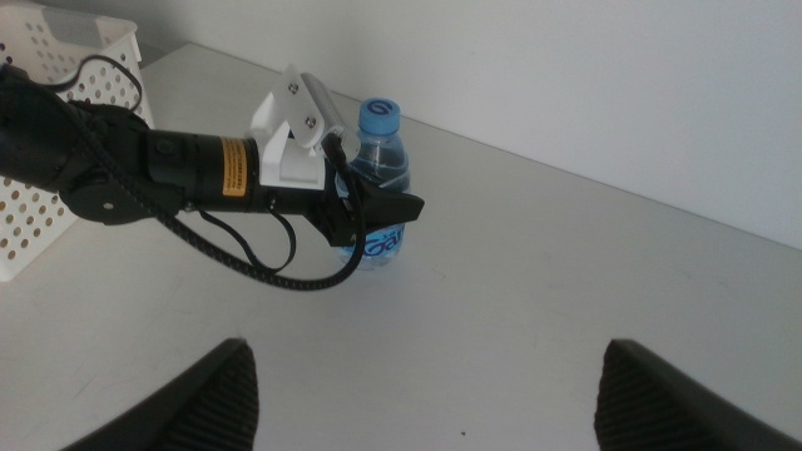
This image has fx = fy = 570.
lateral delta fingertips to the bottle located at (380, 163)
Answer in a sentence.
The TCP must translate sideways to align with the bottle located at (380, 163), by 1.0 in left.
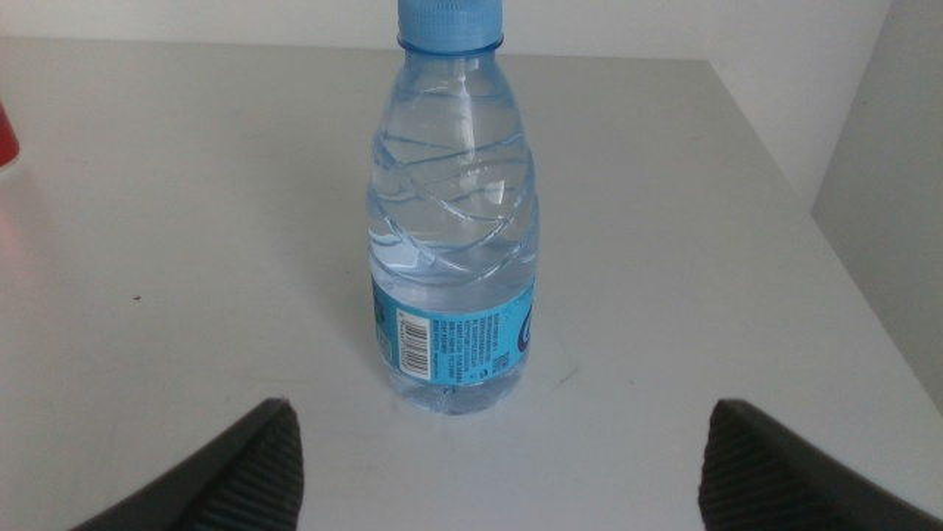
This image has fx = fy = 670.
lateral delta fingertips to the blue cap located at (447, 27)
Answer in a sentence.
The TCP must translate sideways to align with the blue cap located at (447, 27), by 0.6 in left.
